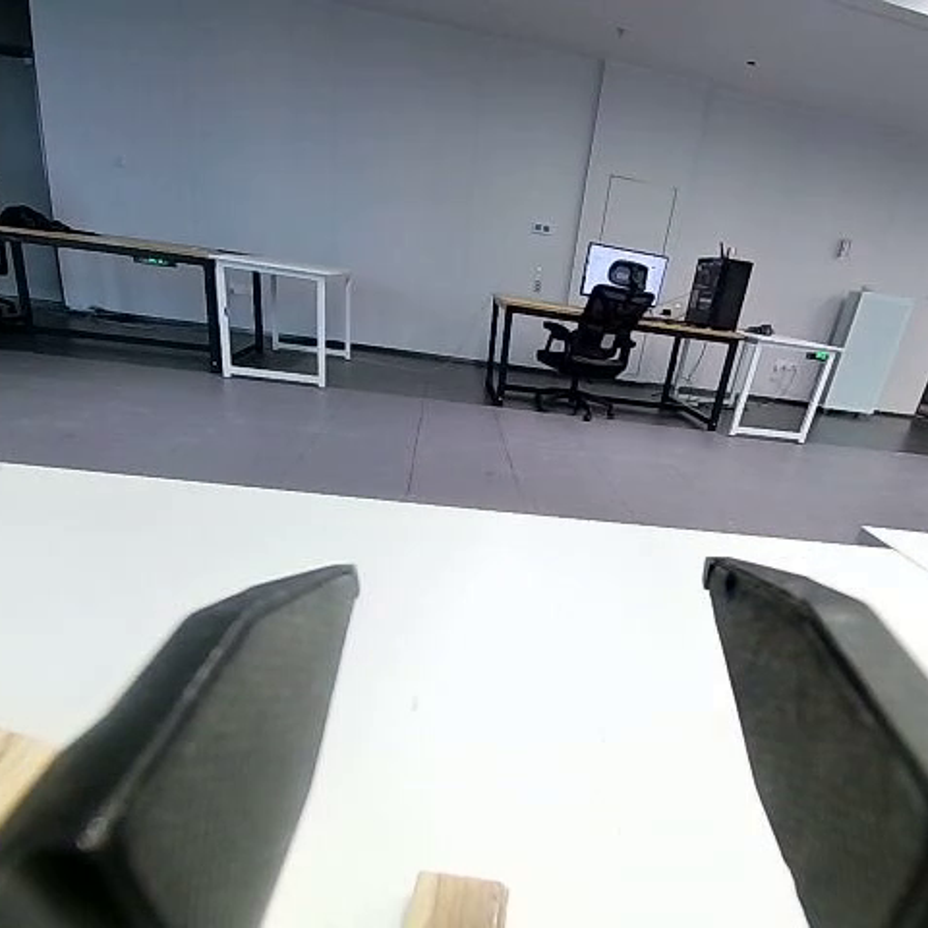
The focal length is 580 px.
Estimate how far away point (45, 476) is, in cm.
35.5
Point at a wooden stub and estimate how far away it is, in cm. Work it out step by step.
Pixel: (457, 899)
Edge pixels: (408, 899), (507, 899)
Apparent span = 507 − 408 = 99 px
Real span ≈ 2.6 cm
Depth = focal length × real span ÷ apparent span = 580 × 2.6 ÷ 99 = 15.2 cm
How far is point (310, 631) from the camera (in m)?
0.083
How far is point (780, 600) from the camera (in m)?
0.076
